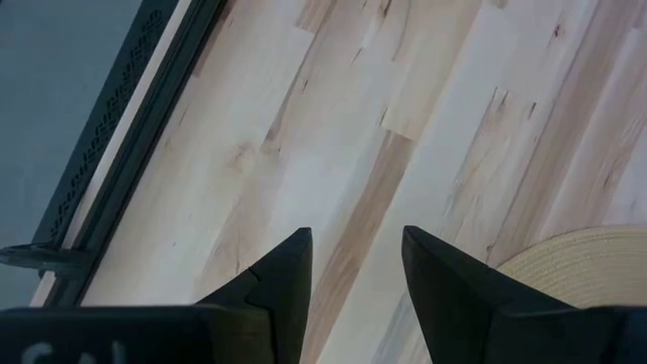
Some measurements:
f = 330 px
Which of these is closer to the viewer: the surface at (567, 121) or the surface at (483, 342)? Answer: The surface at (483, 342).
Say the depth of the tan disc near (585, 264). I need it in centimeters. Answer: 28.5 cm.
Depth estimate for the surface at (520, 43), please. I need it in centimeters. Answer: 30.3 cm.
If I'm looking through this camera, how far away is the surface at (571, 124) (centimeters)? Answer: 29.5 cm.
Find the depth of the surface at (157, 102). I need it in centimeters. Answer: 30.8 cm.
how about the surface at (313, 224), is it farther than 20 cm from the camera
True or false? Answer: True.
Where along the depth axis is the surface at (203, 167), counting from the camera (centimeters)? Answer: 31.5 cm.
